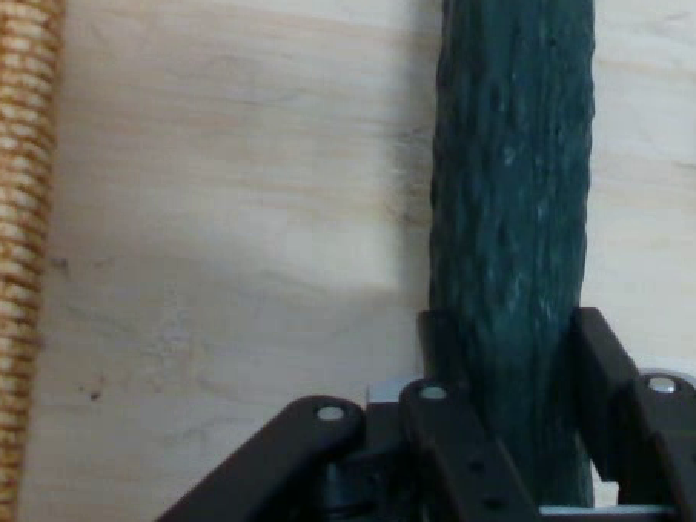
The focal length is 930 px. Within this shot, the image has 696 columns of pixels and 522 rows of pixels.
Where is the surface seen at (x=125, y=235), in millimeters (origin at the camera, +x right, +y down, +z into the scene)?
(-54, -6, 226)

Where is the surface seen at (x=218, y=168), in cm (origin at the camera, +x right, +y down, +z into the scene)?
(-3.2, -2.3, 22.9)

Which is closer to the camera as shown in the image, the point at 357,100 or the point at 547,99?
the point at 547,99

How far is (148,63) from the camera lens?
0.230 metres

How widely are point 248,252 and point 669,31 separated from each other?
0.121 metres

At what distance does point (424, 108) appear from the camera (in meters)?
0.233

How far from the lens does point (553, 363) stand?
181mm

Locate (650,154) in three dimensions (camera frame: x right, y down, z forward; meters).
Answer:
(0.076, -0.027, 0.235)

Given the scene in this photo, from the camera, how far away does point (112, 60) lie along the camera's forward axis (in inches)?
9.05

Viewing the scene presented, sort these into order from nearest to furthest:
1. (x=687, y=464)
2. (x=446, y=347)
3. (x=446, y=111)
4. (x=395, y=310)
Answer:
(x=687, y=464), (x=446, y=347), (x=446, y=111), (x=395, y=310)

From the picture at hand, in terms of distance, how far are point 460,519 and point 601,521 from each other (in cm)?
2.1

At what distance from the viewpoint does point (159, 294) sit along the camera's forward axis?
0.737ft

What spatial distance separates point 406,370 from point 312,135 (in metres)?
0.063

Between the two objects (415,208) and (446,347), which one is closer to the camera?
(446,347)

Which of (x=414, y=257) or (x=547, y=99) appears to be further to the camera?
(x=414, y=257)

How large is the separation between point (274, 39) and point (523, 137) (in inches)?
3.10

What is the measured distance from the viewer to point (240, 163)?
9.01 inches

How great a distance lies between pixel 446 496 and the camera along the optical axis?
115mm

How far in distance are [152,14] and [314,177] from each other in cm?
5.7

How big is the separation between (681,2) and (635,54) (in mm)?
19

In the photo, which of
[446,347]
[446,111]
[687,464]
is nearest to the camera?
[687,464]

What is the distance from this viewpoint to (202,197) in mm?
228

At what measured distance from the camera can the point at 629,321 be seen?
0.754 feet
